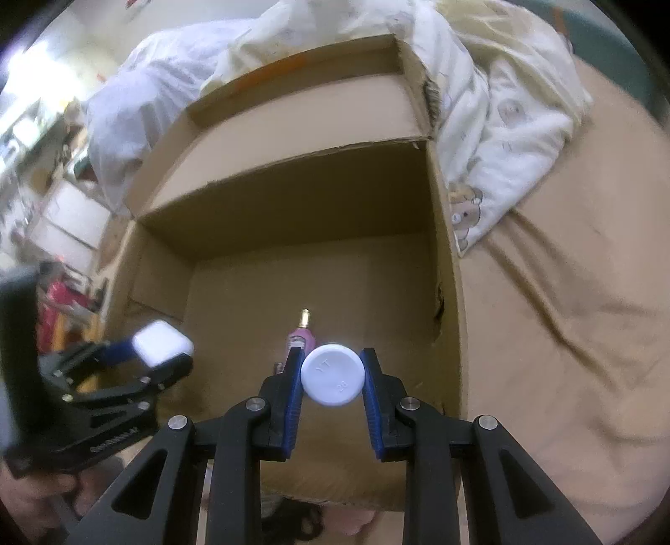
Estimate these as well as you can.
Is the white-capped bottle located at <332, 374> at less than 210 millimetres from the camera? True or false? true
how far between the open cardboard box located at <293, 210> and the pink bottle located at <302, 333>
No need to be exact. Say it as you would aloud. ninety-seven millimetres
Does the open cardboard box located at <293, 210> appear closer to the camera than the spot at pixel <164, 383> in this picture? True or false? false
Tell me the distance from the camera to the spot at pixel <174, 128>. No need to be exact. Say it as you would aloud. two hundred thirty-nine millimetres
